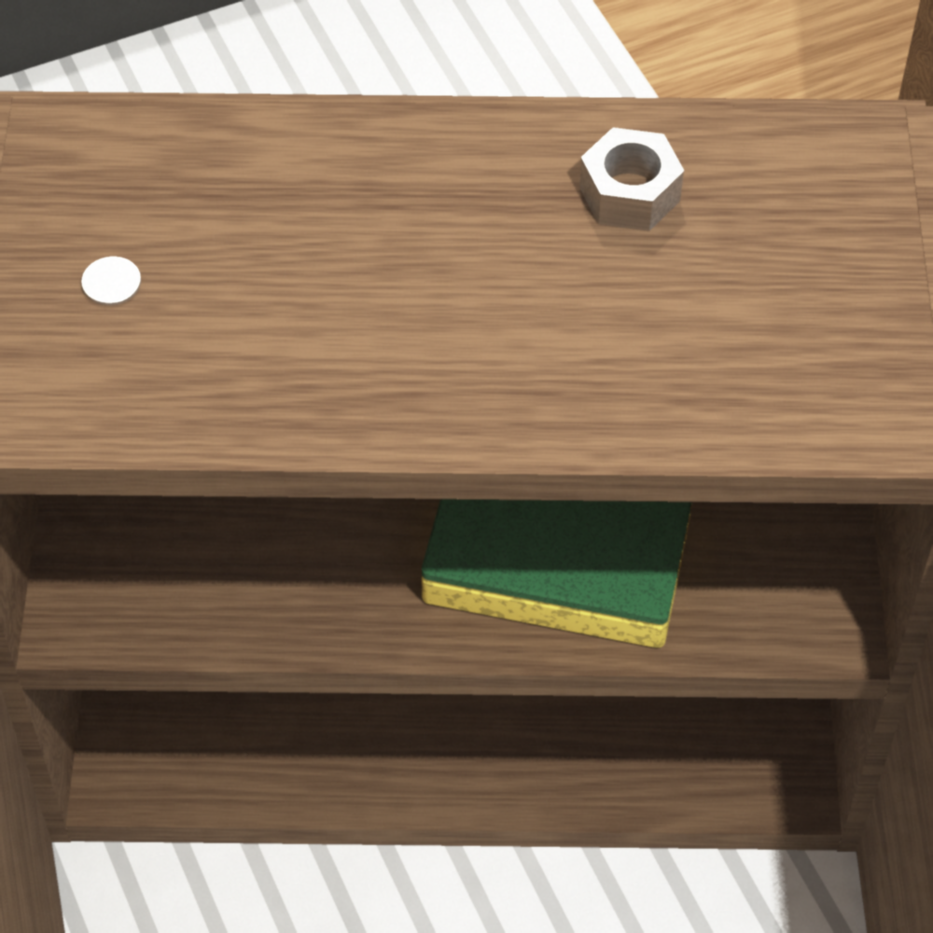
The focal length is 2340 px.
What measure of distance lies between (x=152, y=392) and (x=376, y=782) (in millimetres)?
284

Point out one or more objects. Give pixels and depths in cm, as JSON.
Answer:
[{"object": "nut", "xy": [634, 160], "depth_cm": 85.4}]

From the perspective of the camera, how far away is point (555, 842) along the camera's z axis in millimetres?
1022

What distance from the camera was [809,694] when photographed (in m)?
0.909

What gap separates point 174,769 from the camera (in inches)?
40.53

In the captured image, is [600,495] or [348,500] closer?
[600,495]

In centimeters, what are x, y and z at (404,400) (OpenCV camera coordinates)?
(-2.1, -2.3, 80.3)

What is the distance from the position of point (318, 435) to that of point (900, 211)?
9.08 inches

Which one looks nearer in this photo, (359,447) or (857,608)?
(359,447)

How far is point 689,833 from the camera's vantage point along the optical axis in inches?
39.88

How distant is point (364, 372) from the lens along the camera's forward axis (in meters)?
0.809

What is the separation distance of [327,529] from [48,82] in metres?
0.453

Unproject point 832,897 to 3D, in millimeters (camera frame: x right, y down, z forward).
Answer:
(158, 186, 1013)

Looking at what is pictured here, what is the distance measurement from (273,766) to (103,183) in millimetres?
296

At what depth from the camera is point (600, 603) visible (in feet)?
2.917

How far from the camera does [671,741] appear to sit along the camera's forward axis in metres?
1.038

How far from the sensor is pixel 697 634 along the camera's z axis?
35.81 inches

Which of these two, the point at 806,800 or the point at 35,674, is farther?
the point at 806,800
